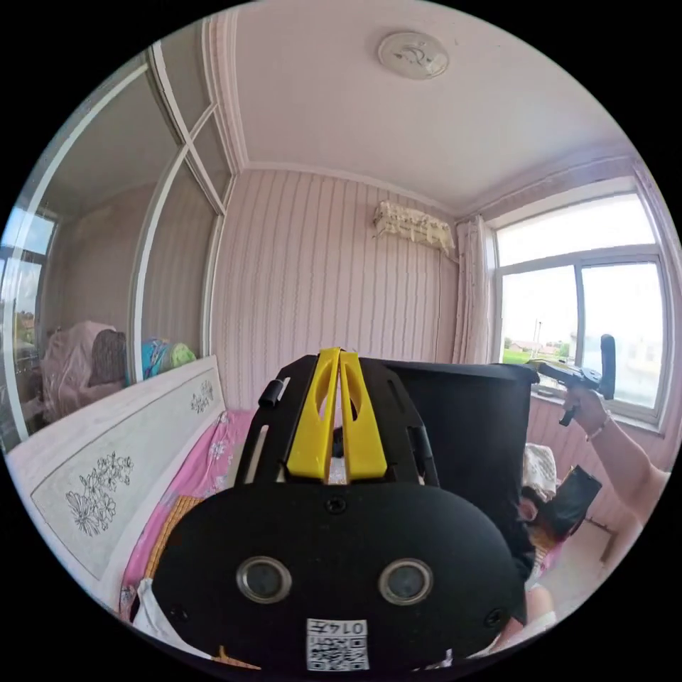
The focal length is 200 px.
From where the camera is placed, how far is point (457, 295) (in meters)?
2.427

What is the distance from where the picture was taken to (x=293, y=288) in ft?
6.381

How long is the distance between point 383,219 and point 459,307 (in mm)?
1471

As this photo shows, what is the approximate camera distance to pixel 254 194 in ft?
5.554

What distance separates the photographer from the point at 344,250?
2046mm

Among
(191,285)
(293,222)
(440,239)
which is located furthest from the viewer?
(440,239)

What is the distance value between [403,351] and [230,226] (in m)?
2.383

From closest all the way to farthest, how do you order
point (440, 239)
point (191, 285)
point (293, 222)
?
point (191, 285), point (293, 222), point (440, 239)

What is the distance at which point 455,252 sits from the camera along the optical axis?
7.820 feet

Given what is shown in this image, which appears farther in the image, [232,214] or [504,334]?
[504,334]

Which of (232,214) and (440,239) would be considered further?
(440,239)

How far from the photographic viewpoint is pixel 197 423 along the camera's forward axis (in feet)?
4.079

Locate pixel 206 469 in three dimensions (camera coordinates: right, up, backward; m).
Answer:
(-0.888, -0.791, -0.983)

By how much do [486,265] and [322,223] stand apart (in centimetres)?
206.2

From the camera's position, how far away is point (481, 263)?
2007 millimetres

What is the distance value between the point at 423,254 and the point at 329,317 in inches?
58.88

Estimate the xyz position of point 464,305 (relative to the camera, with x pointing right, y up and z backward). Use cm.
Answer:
(158.4, 55.5, -228.6)

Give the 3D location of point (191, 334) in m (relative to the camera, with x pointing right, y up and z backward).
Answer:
(-1.467, 0.126, -1.620)

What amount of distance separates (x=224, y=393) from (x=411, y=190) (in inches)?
136.35

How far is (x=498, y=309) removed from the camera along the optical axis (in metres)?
2.097

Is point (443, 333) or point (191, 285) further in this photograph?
point (443, 333)

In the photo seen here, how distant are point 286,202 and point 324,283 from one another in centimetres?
103.0

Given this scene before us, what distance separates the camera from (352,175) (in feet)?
6.385
